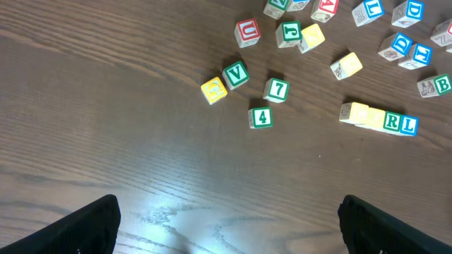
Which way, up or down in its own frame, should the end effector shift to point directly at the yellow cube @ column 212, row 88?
Down.
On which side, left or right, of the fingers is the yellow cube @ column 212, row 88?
Left.
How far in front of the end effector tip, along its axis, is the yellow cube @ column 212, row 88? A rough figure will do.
26 centimeters.
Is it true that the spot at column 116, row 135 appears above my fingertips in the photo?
Yes.
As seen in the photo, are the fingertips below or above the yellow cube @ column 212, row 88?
Below.
